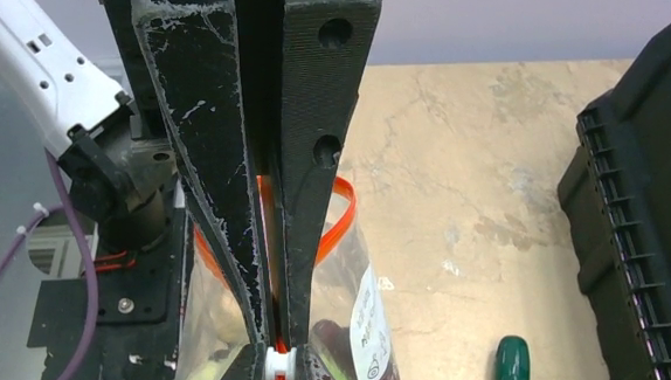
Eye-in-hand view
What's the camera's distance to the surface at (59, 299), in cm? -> 42.4 centimeters
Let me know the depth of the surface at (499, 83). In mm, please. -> 702 millimeters
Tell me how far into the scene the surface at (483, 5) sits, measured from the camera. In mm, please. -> 694 millimeters
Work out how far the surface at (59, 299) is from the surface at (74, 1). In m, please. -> 0.379 meters
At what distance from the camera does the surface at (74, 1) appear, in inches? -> 23.8 inches
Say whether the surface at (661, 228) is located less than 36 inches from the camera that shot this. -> yep
